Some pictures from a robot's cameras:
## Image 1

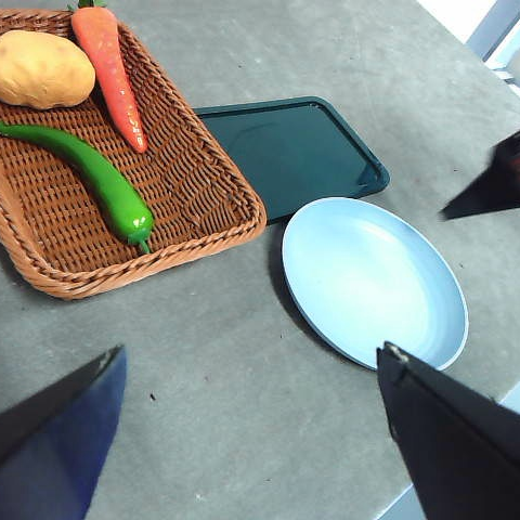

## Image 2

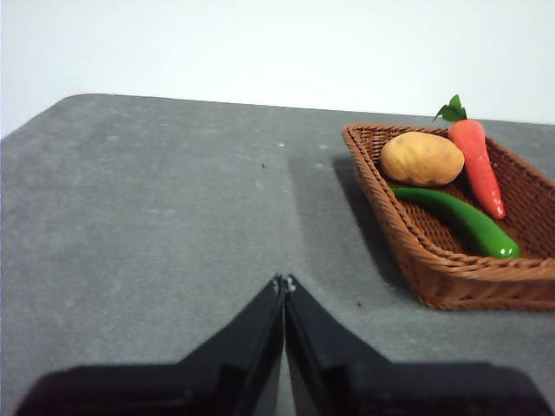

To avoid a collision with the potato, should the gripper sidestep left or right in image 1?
right
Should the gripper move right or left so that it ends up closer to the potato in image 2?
right
